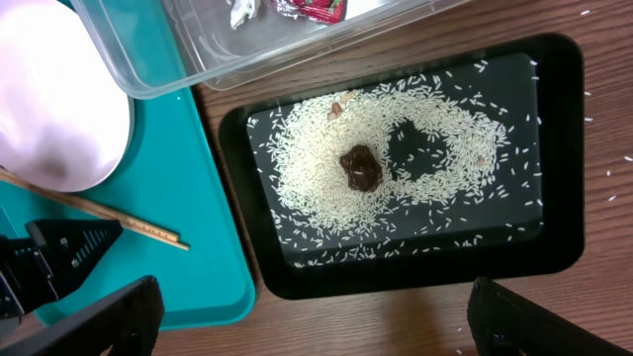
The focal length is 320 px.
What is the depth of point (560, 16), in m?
0.238
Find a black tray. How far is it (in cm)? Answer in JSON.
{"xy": [544, 250], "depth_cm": 28.5}
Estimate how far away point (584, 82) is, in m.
0.224
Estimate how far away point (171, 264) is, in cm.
36.2
